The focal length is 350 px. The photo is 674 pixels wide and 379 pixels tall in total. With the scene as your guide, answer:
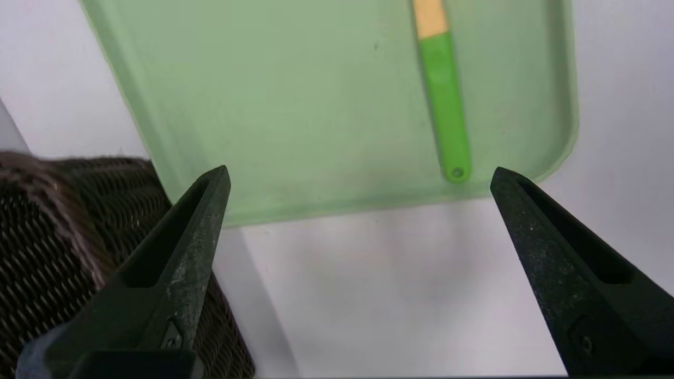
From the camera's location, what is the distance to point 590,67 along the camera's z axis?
0.530 feet

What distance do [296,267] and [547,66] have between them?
0.680ft

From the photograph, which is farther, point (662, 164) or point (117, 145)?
point (117, 145)

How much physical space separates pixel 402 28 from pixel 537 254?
0.134m

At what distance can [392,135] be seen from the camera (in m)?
0.204

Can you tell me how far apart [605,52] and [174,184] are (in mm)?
275

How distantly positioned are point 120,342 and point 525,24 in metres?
0.192

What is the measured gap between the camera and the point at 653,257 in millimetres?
184

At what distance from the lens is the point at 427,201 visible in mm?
214

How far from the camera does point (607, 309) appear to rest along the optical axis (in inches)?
2.75

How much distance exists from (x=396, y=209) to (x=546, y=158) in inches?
3.44

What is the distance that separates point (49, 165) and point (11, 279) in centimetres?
19.0

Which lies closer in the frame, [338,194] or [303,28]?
[303,28]

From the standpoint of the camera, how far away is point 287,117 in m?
0.223

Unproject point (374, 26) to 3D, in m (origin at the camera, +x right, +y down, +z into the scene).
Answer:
(0.020, -0.086, 0.185)

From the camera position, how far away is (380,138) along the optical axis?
20.8 cm

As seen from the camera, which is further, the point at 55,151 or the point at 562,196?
the point at 55,151

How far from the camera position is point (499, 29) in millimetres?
166

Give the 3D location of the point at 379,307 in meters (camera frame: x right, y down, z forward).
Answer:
(0.031, 0.087, 0.260)

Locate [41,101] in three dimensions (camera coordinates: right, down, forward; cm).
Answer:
(-25.6, -7.6, 29.8)

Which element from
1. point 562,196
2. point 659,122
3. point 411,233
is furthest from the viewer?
point 411,233

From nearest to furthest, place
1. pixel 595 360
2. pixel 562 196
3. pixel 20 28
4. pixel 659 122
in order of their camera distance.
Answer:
pixel 595 360 < pixel 659 122 < pixel 562 196 < pixel 20 28

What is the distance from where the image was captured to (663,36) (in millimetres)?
149
